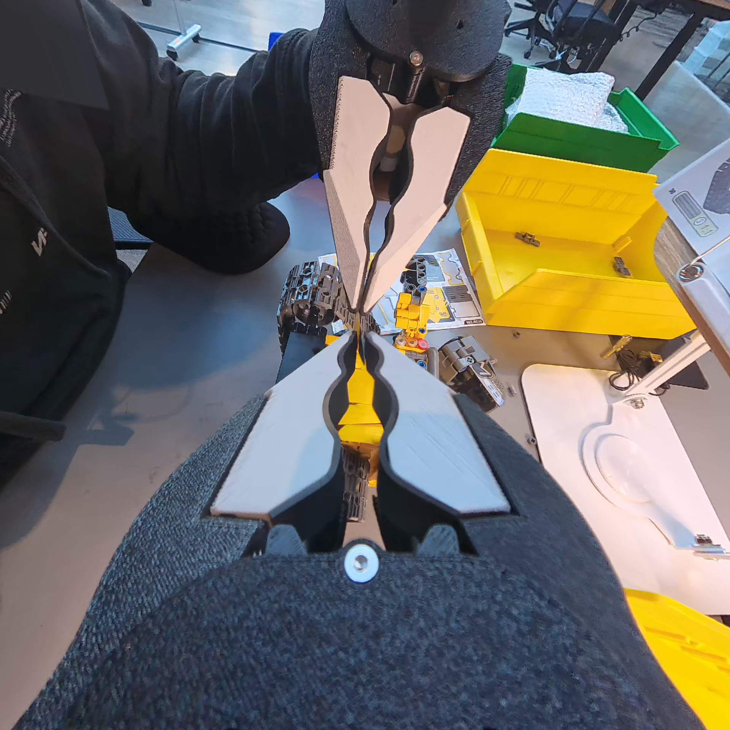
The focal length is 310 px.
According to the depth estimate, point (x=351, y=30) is 5.3 inches from the camera.
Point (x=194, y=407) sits 10.8 inches from the camera.
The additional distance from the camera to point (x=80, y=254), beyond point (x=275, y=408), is 6.5 inches.
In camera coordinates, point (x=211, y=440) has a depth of 3.1 inches.
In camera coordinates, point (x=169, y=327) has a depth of 12.1 inches.
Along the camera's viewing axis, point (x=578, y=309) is 13.4 inches out.
